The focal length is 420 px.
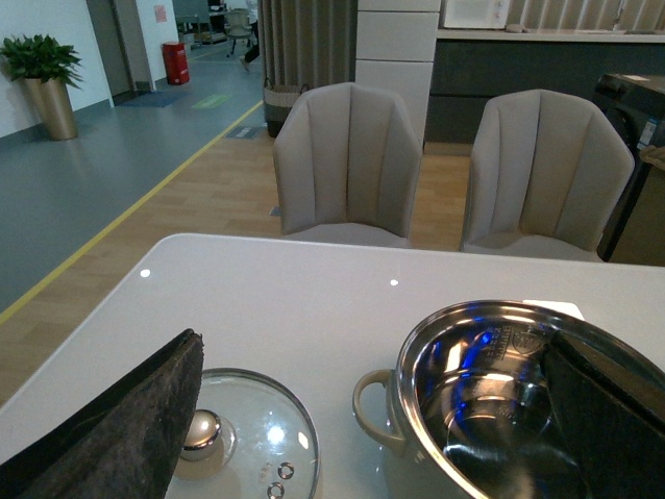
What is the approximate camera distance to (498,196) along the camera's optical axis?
139.4 centimetres

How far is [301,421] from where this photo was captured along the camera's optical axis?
46.7 centimetres

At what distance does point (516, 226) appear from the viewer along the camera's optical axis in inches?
58.21

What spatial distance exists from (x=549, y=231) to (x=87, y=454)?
1593mm

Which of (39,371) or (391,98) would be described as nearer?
(39,371)

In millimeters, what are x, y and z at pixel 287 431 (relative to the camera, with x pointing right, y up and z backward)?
(-50, -202, -457)

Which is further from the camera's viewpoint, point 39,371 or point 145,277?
point 145,277

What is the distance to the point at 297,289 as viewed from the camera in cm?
71.0

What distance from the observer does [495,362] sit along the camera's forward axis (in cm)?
43.5

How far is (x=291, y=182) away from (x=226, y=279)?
721mm

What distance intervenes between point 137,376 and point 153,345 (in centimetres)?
56.8

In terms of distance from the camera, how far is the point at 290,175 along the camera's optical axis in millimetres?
1382

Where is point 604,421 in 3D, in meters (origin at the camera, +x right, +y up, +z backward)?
(0.053, -0.033, -0.080)

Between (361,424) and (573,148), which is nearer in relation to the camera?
(361,424)

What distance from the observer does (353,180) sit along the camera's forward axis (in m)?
1.473

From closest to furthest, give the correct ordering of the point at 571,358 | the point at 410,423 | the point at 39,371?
the point at 571,358 → the point at 410,423 → the point at 39,371

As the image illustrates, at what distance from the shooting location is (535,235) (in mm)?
1464

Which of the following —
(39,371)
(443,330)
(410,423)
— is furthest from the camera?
(39,371)

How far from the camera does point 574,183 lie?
4.376ft

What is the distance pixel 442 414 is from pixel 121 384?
396 millimetres

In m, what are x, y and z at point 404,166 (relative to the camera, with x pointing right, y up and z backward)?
(0.231, 0.266, -1.338)

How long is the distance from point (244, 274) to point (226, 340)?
0.170 meters

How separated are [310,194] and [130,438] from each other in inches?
56.08
